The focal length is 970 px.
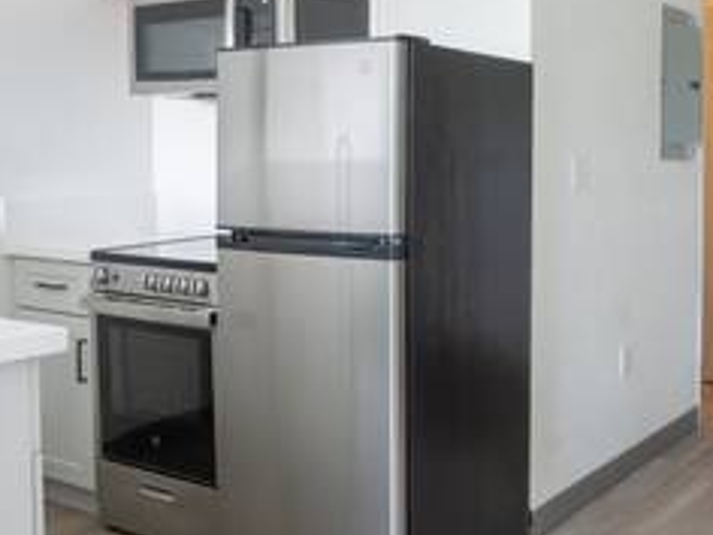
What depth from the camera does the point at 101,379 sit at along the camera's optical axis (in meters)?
3.34

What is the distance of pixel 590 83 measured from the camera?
3.22m

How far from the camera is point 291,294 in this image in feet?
8.63

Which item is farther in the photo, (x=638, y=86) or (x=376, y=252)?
(x=638, y=86)

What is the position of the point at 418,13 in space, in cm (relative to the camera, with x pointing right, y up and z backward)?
(21, 84, -316)

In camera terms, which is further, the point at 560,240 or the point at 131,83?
the point at 131,83

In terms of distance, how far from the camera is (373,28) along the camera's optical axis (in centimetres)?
334

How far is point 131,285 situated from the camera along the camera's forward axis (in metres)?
3.20

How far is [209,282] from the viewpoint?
2.96m

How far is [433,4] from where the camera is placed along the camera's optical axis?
311cm

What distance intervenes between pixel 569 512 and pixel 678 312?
110 centimetres

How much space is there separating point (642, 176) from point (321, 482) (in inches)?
69.2

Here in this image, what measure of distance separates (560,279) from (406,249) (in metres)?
0.90

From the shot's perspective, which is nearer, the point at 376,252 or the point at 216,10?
the point at 376,252

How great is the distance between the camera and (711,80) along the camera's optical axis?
191 inches

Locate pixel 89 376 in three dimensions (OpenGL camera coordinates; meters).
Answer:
(-0.82, -0.33, -3.39)

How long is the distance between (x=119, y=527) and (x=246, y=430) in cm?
82

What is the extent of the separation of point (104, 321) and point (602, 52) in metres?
1.86

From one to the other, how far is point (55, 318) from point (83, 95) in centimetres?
88

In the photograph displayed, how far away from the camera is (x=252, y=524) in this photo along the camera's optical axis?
281 cm

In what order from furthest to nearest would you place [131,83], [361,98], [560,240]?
[131,83] > [560,240] > [361,98]

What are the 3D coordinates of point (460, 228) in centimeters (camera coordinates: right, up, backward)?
(29, 11, -264)

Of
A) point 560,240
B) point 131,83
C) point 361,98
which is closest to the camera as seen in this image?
point 361,98
